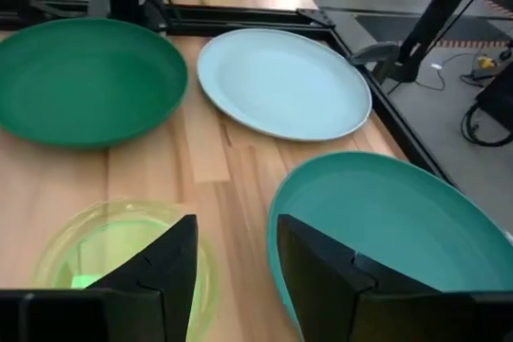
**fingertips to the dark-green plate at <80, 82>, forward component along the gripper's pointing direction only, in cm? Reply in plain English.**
The dark-green plate at <80, 82> lies ahead of the gripper tips, along the gripper axis, by 32.6 cm.

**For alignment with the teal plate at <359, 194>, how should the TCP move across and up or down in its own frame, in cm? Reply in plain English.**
The sideways and vertical offset from the gripper's axis to the teal plate at <359, 194> is 15.6 cm right and 8.9 cm down.

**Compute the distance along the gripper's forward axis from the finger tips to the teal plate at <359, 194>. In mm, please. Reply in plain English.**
Along the tool axis, the teal plate at <359, 194> sits beyond the tool tip by 224 mm.

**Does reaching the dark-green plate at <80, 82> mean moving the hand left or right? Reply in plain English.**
Compared with the jaws, the dark-green plate at <80, 82> is off to the left.

